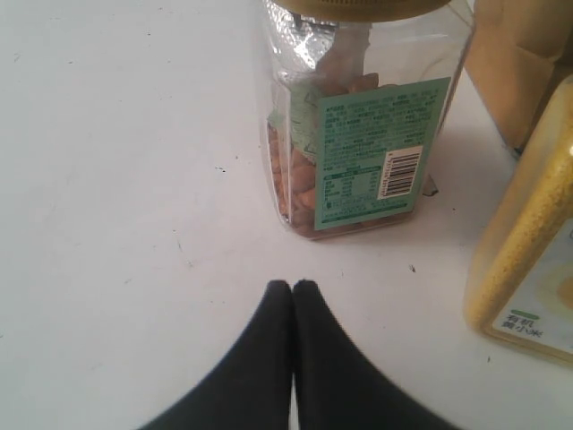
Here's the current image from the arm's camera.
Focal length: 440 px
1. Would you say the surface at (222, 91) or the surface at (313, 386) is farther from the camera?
the surface at (222, 91)
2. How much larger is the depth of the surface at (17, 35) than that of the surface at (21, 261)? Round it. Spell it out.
nineteen centimetres
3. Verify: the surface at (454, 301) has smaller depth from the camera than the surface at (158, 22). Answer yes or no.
yes
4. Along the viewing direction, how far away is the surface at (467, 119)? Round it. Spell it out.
thirty-five centimetres
